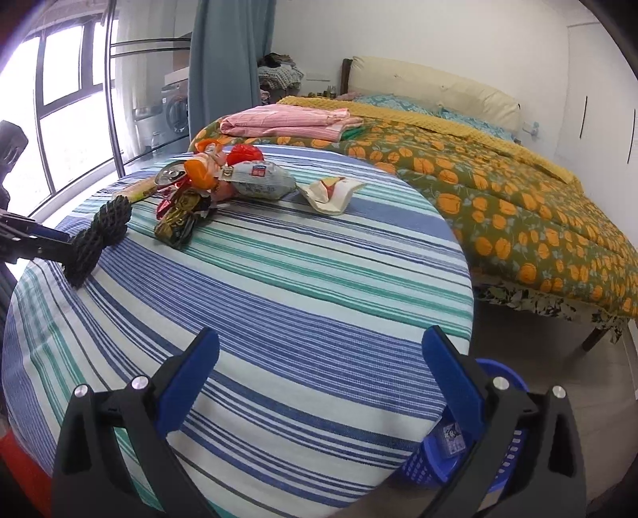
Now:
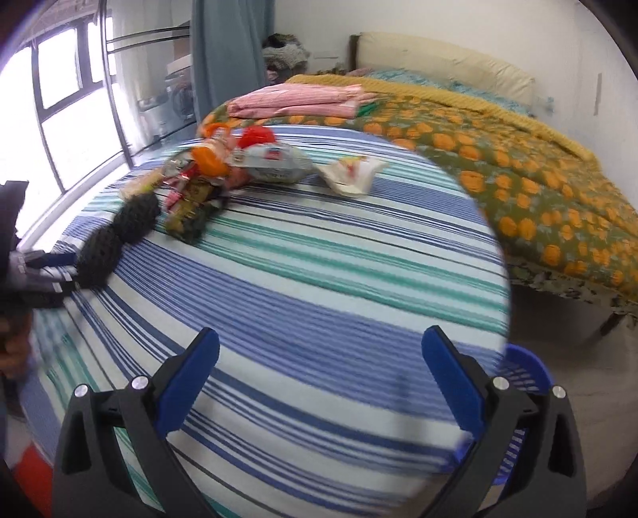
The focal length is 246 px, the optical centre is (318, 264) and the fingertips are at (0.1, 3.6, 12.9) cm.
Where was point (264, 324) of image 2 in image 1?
[253, 326]
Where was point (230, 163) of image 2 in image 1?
[219, 178]
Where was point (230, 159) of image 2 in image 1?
[219, 174]
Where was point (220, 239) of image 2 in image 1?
[206, 246]
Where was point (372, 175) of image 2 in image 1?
[350, 195]
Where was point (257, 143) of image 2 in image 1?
[245, 160]
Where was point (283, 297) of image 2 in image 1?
[267, 302]
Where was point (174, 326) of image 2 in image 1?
[166, 326]
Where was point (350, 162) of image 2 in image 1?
[330, 182]
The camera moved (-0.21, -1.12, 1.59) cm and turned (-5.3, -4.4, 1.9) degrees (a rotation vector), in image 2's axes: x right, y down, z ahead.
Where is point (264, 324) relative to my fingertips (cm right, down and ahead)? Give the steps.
In image 1: (253, 326)
Lens distortion: too large to triangulate
Estimated depth ≈ 15.2 cm
Right of the camera ≈ -3.4 cm
Down from the camera ≈ 3.9 cm
From the fingertips = (right, down, depth) - fingertips = (-3.4, 3.9, 15.2) - (0.1, 3.6, 12.9) = (-3.5, 0.3, 2.3) cm
Between the fingers? no
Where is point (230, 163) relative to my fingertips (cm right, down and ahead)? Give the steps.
In image 1: (219, 178)
Lens distortion: too large to triangulate
Estimated depth ≈ 22.4 cm
Right of the camera ≈ -9.0 cm
Down from the camera ≈ -10.3 cm
From the fingertips = (right, down, depth) - fingertips = (-9.0, -10.3, 22.4) - (0.1, 3.6, 12.9) = (-9.1, -13.9, 9.5) cm
Between the fingers? no
